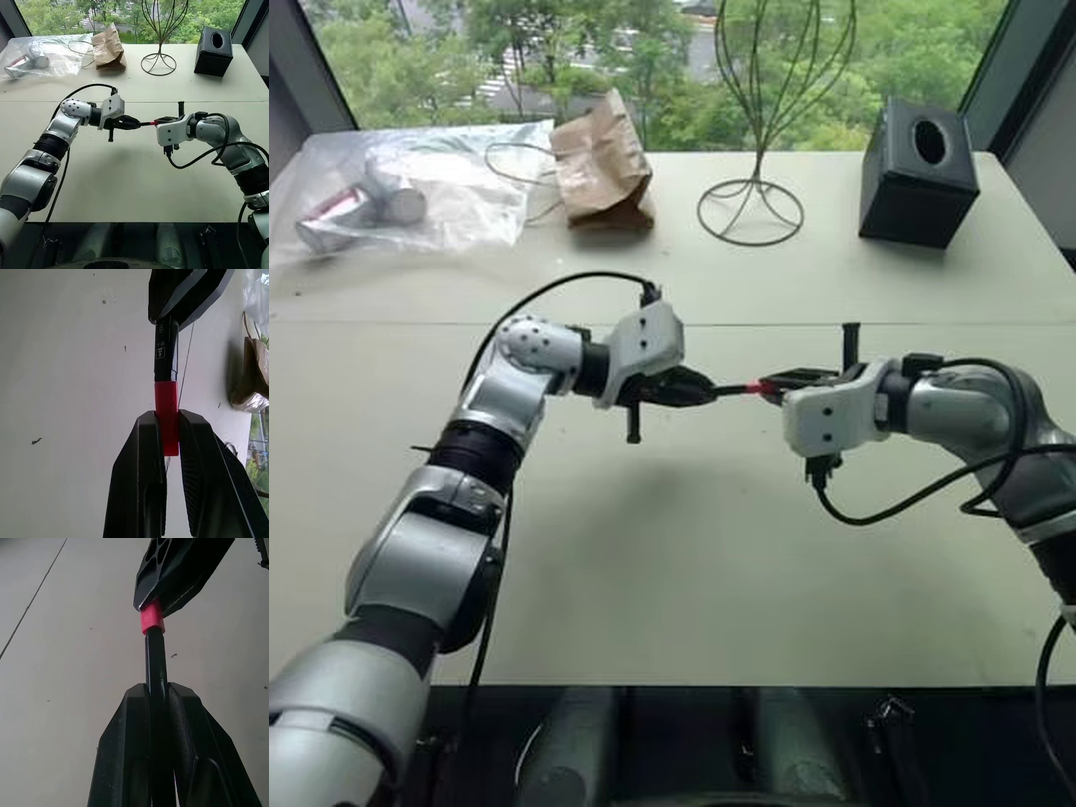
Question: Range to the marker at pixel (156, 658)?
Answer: 9.5cm

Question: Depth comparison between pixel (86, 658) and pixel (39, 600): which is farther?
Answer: pixel (39, 600)

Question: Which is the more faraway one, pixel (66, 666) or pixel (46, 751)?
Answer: pixel (66, 666)

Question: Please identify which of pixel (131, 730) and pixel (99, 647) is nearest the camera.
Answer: pixel (131, 730)

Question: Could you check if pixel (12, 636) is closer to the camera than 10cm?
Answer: no

